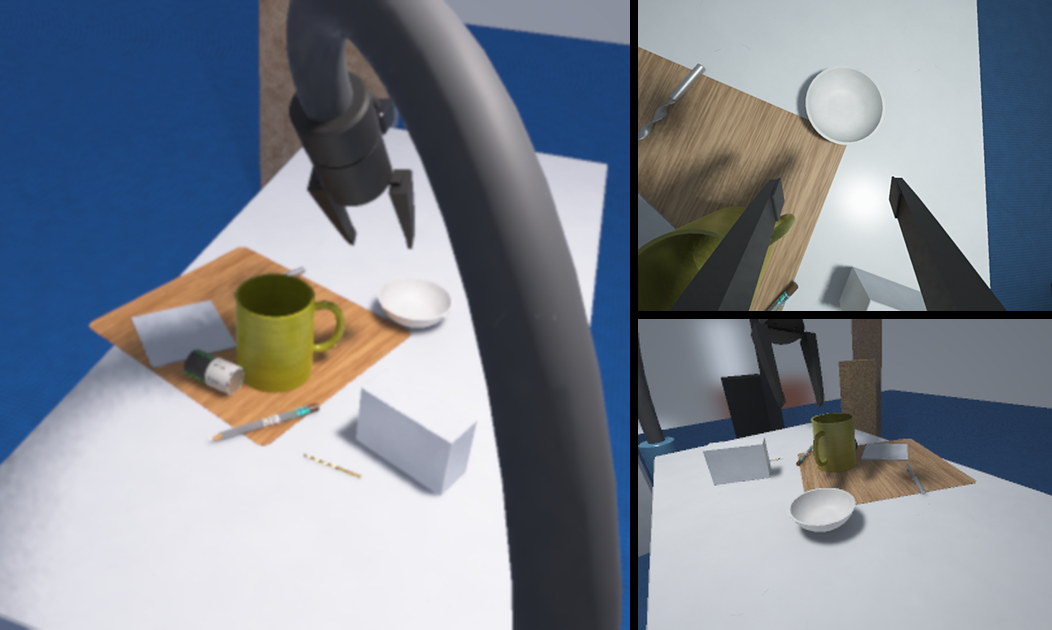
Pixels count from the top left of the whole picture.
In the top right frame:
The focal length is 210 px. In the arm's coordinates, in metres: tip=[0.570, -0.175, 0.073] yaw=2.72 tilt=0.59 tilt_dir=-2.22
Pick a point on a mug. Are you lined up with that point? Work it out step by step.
Mug: at (689, 255)
Spot straight below the gripper: (818, 179)
Offset right in the picture ≈ -0.138 m
Offset up in the picture ≈ -0.077 m
Picture right, in the arm's axes = (cos(yaw), sin(yaw)) = (cos(2.72), sin(2.72)) = (-0.912, 0.409)
Picture up, in the arm's axes = (-sin(yaw), cos(yaw)) = (-0.409, -0.912)
Move = offset right * picture right + offset up * picture up = -0.138 * (-0.912, 0.409) + (-0.077) * (-0.409, -0.912) = (0.157, 0.014) m
New position = tip + move = (0.570, -0.175) + (0.157, 0.014) = (0.727, -0.161) m
Length of the move = sqrt(0.157^2 + 0.014^2) = 0.158 m
Lined up (within 0.02 m)? 0.158 >= 0.02, so no
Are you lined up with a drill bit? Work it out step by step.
Drill bit: at (672, 100)
Spot straight below the gripper: (818, 179)
Offset right in the picture ≈ -0.164 m
Offset up in the picture ≈ 0.092 m
Picture right, in the arm's axes = (cos(yaw), sin(yaw)) = (cos(2.72), sin(2.72)) = (-0.912, 0.409)
Picture up, in the arm's axes = (-sin(yaw), cos(yaw)) = (-0.409, -0.912)
Move = offset right * picture right + offset up * picture up = -0.164 * (-0.912, 0.409) + 0.092 * (-0.409, -0.912) = (0.112, -0.151) m
New position = tip + move = (0.570, -0.175) + (0.112, -0.151) = (0.682, -0.326) m
Length of the move = sqrt(0.112^2 + (-0.151)^2) = 0.188 m
Lined up (within 0.02 m)? 0.188 >= 0.02, so no
